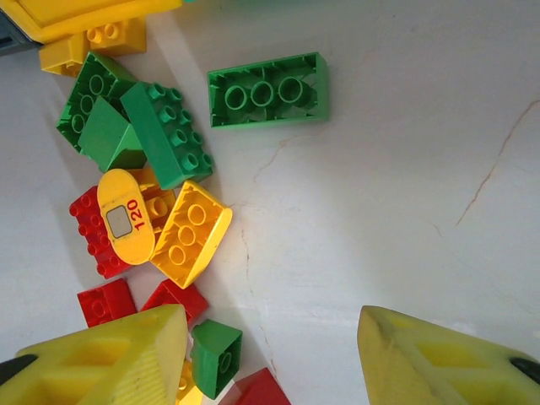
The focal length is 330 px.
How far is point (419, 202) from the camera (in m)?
0.171
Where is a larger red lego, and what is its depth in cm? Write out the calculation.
Location: (85, 207)
Edges: (81, 196), (115, 275)
Size in pixels = √((115 − 81)² + (275 − 196)²) = 86 px
True size ≈ 6.2 cm
Depth = focal length × true size ÷ size in pixels = 330 × 6.2 ÷ 86 = 23.8 cm
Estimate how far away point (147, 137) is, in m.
0.196
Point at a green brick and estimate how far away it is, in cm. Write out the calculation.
Location: (216, 341)
Edges: (191, 358), (238, 360)
Size in pixels = √((238 − 191)² + (360 − 358)²) = 47 px
True size ≈ 3.2 cm
Depth = focal length × true size ÷ size in pixels = 330 × 3.2 ÷ 47 = 22.5 cm
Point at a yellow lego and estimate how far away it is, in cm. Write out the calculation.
Location: (197, 224)
Edges: (166, 223), (215, 249)
Size in pixels = √((215 − 166)² + (249 − 223)²) = 55 px
True size ≈ 3.5 cm
Depth = focal length × true size ÷ size in pixels = 330 × 3.5 ÷ 55 = 21.0 cm
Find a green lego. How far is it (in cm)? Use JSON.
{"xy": [283, 90], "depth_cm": 17.2}
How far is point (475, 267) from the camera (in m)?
0.164
